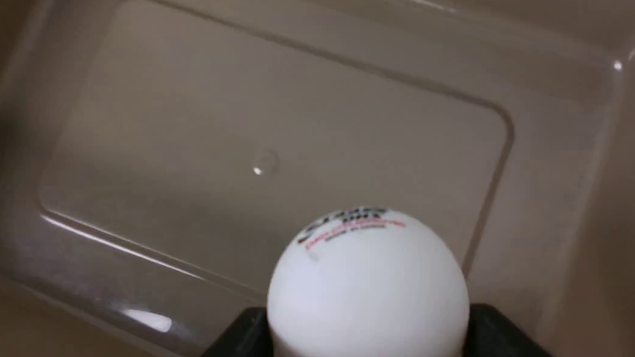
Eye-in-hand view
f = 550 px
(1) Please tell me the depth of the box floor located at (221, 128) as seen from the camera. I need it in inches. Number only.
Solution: 9.1
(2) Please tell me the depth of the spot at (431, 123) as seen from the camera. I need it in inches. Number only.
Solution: 8.5
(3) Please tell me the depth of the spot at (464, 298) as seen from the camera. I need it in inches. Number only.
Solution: 4.0
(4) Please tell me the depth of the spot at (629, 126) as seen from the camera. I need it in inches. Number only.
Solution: 8.0
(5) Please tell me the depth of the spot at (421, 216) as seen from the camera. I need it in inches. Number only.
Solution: 8.3
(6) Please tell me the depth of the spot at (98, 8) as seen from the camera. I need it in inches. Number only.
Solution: 9.9
